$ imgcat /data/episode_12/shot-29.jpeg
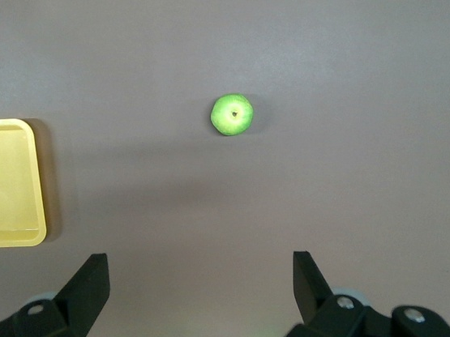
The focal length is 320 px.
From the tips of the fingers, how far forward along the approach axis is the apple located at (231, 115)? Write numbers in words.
forty centimetres
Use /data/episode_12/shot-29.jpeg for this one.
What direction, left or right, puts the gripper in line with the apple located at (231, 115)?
right
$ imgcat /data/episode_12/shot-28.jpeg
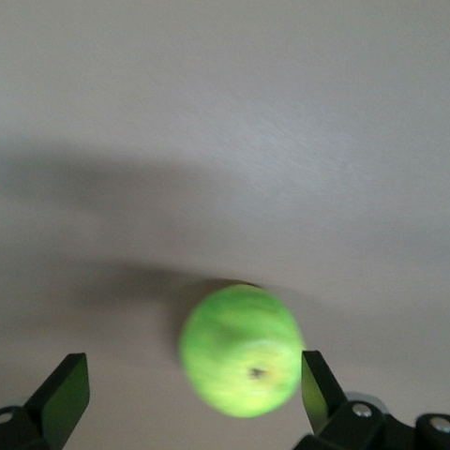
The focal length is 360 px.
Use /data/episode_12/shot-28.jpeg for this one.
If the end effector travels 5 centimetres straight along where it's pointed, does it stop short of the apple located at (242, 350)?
no
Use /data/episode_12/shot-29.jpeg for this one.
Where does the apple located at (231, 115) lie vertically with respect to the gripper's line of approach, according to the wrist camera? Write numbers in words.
up six centimetres
